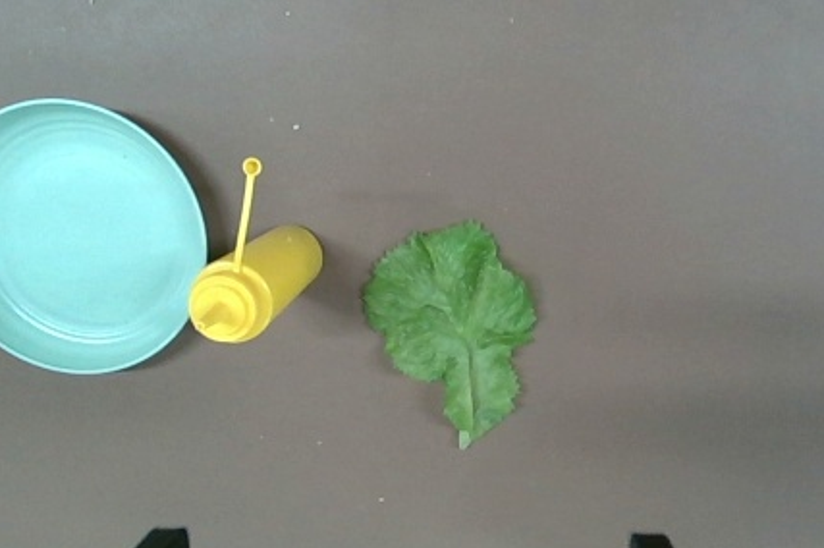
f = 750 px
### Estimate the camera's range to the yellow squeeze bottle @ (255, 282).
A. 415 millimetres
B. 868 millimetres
A. 415 millimetres

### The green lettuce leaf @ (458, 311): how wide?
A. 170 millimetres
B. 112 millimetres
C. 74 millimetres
B. 112 millimetres

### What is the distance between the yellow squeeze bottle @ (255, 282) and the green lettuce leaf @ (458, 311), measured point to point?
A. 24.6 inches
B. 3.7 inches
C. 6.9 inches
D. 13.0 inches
C. 6.9 inches

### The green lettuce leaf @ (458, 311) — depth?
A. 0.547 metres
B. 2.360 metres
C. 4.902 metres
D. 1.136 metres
A. 0.547 metres

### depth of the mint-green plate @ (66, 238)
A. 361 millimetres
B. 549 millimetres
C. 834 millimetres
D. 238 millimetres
B. 549 millimetres

